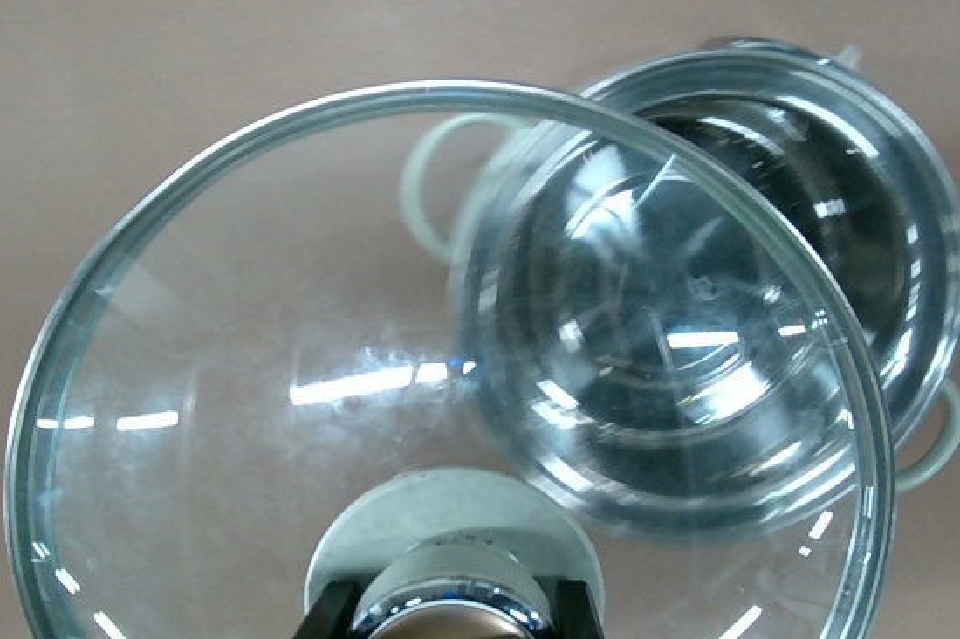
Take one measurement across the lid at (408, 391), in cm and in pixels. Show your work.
Real size ≈ 22.8 cm
Edges: (21, 385), (880, 399)
Size in the image = sqrt((880 - 21)^2 + (399 - 385)^2) = 859 px
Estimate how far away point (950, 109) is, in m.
0.403
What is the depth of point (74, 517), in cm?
20.0
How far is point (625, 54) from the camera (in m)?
0.396
